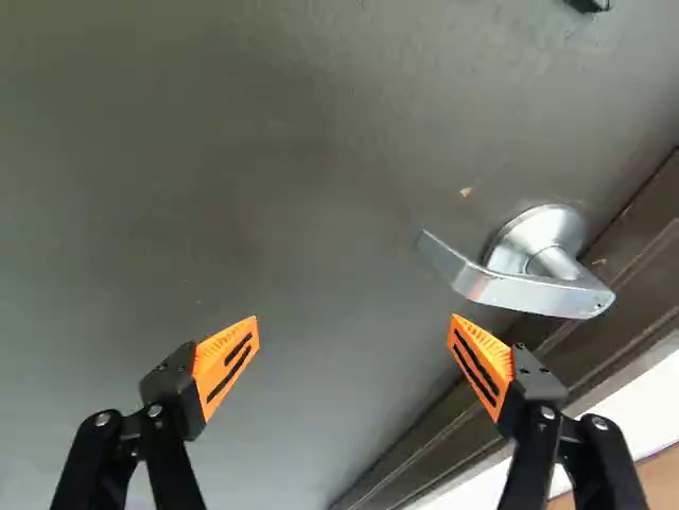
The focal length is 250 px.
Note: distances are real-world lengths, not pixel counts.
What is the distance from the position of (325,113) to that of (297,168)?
0.036 m

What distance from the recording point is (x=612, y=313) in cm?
20.9

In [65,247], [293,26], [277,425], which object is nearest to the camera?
[293,26]

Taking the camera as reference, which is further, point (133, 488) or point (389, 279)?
point (133, 488)

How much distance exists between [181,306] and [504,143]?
0.285 m

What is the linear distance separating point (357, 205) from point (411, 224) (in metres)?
0.047

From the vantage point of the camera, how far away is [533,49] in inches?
5.56

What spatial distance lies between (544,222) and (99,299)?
376 mm

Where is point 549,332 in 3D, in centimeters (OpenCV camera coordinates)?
(20.1, 6.7, 25.2)

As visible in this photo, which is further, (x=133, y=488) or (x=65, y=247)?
(x=133, y=488)

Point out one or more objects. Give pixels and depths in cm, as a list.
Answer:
- lever handle (520, 279): 15.6 cm

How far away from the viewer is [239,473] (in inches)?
18.03

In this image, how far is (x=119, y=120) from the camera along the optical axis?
13.8cm

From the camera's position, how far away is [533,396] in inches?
4.30

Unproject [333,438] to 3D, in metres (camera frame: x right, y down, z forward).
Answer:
(-0.027, 0.286, 0.415)

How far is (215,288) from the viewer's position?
213mm

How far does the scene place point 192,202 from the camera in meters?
0.168

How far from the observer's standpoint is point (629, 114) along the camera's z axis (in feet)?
0.555
